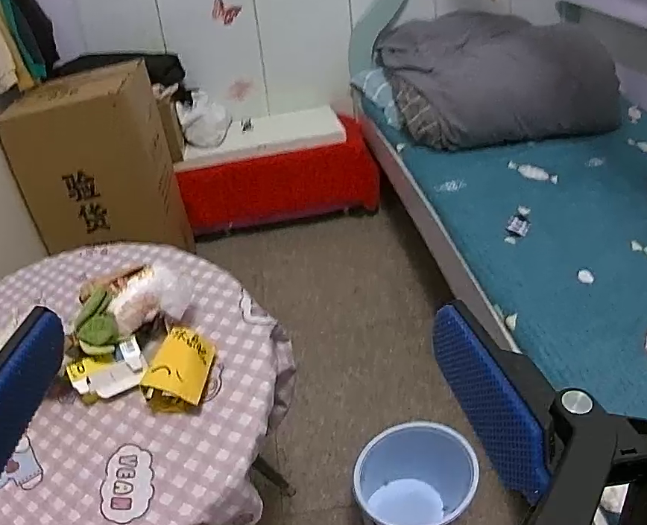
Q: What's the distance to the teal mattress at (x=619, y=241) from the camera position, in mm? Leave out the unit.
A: 1022
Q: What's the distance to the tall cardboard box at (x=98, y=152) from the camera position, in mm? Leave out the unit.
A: 1185
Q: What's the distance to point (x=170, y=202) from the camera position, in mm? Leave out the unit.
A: 1467
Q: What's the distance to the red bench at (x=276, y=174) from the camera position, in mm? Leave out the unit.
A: 1730
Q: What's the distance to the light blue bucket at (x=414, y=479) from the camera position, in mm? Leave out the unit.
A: 1038
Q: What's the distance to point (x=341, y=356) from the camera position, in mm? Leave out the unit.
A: 1408
